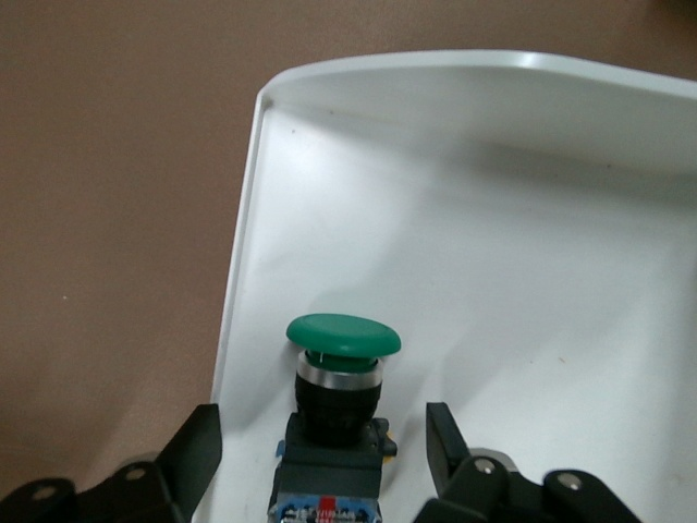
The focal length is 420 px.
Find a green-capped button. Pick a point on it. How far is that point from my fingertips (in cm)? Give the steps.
Where the fingertips would meet: pixel (323, 416), depth ~ 16.4 cm
Green-capped button: pixel (342, 342), depth ~ 12.8 cm
Forward = object depth - fingertip depth = 12.8 - 16.4 = -3.6 cm
Right of the fingertips ~ 0.8 cm
Down from the fingertips ~ -3.6 cm
Total distance = sqrt(forward**2 + right**2 + down**2) = sqrt((-3.6)**2 + 0.8**2 + (-3.6)**2) = 5.2 cm
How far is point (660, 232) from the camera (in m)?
0.17
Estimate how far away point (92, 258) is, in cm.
23.0
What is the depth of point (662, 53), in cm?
25.3
